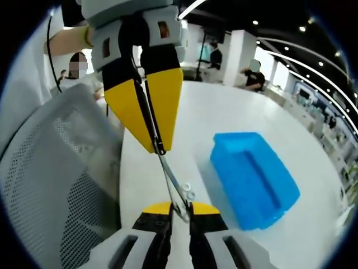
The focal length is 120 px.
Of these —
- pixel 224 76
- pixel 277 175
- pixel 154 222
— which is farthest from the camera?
pixel 224 76

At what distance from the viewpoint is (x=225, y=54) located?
3.27 meters

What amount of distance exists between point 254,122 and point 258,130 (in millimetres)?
61

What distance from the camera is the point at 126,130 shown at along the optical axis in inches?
10.63

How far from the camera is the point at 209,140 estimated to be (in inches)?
10.70

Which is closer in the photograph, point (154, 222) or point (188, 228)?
point (154, 222)

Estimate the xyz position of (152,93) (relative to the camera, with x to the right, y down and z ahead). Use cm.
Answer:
(-1.6, -2.8, 6.0)

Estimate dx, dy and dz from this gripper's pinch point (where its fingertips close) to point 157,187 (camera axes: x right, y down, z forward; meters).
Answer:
(-0.040, 0.006, 0.048)

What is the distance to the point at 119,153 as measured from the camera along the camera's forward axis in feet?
0.76

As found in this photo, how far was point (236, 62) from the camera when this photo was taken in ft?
9.46

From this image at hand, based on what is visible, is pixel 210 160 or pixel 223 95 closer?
pixel 210 160

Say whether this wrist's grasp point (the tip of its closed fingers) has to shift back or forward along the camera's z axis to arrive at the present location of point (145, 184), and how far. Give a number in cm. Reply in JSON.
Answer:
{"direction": "forward", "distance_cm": 4.9}

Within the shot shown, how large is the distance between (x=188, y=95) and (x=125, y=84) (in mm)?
468

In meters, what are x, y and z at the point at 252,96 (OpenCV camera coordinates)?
(0.549, -0.367, 0.726)

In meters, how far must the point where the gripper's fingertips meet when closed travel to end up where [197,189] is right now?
0.06

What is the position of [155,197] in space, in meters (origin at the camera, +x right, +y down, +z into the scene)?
(-0.036, 0.079, 0.160)

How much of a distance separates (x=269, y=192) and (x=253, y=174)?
52 millimetres

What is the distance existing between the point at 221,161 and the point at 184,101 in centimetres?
31.2

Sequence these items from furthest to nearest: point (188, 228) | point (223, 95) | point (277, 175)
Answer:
1. point (223, 95)
2. point (277, 175)
3. point (188, 228)

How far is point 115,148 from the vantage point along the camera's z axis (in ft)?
0.74

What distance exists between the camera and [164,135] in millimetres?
66

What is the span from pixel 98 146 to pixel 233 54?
4482 millimetres

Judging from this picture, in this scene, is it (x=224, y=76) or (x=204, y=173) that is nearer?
(x=204, y=173)

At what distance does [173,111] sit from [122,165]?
0.17 meters

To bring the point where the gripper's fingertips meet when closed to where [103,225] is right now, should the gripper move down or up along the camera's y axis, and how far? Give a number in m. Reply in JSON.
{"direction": "down", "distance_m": 0.054}

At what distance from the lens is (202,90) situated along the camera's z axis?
0.58m

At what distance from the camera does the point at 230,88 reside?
754 mm
